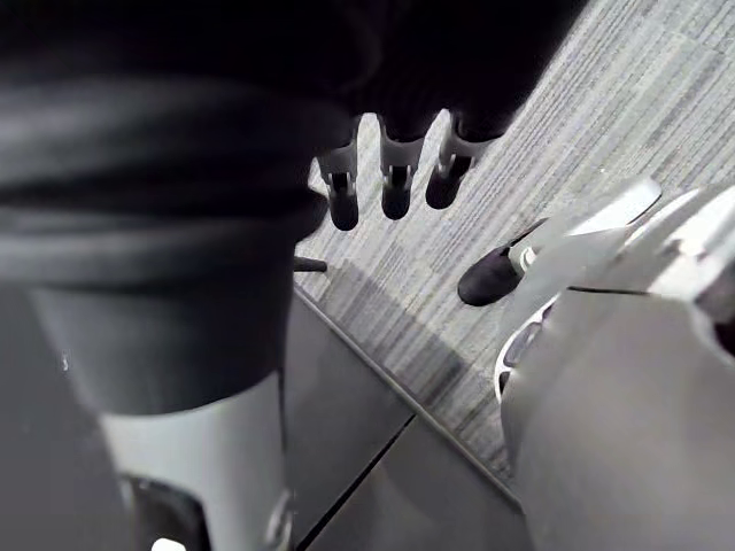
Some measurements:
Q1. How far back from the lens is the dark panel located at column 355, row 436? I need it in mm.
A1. 311 mm

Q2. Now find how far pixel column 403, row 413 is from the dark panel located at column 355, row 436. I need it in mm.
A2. 94 mm

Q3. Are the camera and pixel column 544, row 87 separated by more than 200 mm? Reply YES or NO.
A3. YES

